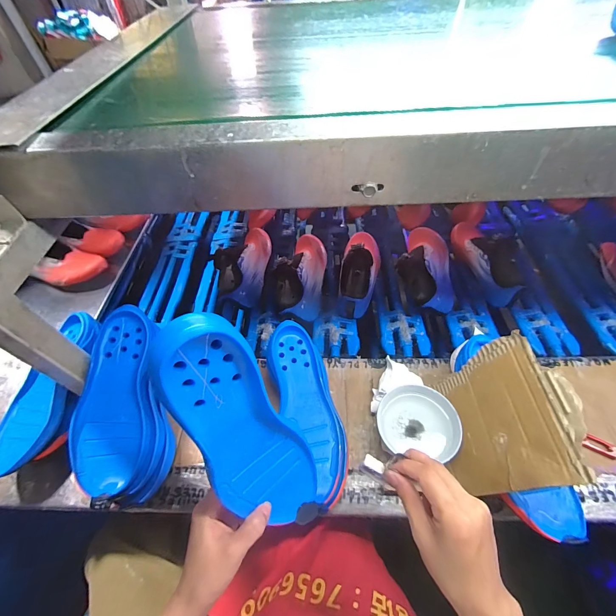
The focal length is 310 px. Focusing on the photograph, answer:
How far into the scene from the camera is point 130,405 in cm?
45.0

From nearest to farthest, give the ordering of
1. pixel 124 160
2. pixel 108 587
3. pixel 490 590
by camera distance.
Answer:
pixel 490 590
pixel 124 160
pixel 108 587

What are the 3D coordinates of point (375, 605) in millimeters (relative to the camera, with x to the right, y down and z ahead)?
(89, 392, 406)

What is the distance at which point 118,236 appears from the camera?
2.465 feet

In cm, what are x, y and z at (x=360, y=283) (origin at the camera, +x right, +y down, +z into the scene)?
(10.5, -4.8, 62.1)

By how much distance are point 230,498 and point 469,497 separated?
8.75 inches

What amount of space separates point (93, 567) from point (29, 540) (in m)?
0.337

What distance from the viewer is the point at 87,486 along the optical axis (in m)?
0.409

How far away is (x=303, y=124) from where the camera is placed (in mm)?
303

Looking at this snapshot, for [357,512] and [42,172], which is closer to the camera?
[42,172]

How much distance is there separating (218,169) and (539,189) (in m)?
0.340

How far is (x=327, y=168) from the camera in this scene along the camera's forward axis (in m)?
0.314

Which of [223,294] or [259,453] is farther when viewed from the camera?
[223,294]

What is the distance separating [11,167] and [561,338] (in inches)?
34.49

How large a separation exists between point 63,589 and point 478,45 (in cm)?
150.0

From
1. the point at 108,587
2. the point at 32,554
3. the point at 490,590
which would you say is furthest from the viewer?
the point at 32,554

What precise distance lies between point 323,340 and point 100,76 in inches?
21.31

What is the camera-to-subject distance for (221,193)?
0.337 metres

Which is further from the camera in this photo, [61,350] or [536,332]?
[536,332]

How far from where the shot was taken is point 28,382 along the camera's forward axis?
0.507 m

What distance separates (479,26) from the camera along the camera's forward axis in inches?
20.89

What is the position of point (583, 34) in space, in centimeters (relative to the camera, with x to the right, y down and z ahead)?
(43.9, -43.6, 49.2)

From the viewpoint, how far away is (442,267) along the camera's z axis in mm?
669
